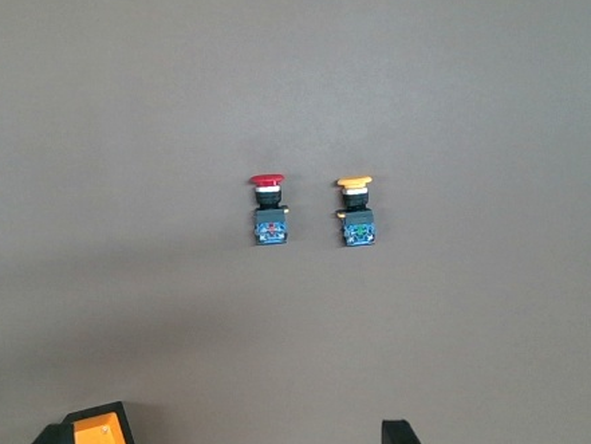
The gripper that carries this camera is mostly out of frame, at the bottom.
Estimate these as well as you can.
Relative to the jaws, the side-to-side position of the red-capped button is 1 inch right.
The red-capped button is at a depth of 23 inches.
The up/down offset of the red-capped button from the tool axis, in the gripper's own frame, is 3 inches up.
